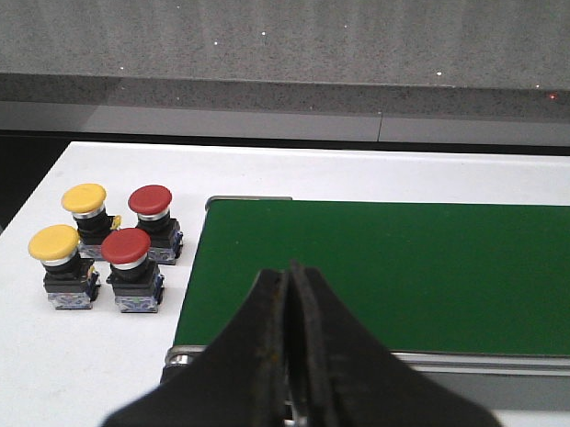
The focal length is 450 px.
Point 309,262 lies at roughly 360 millimetres from the camera.
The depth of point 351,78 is 537 millimetres.
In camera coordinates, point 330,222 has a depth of 392 millimetres.
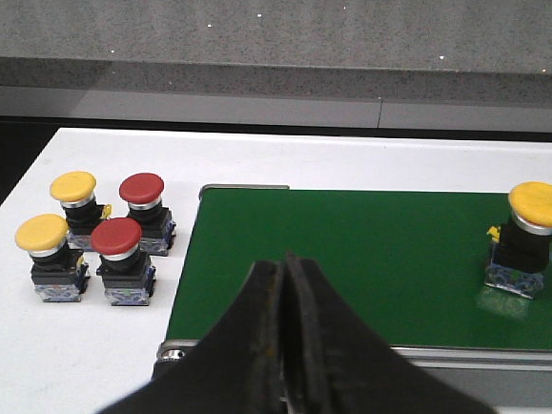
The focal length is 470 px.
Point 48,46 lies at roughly 574 millimetres from the camera.
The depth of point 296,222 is 383 millimetres.
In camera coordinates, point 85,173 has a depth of 422 millimetres.
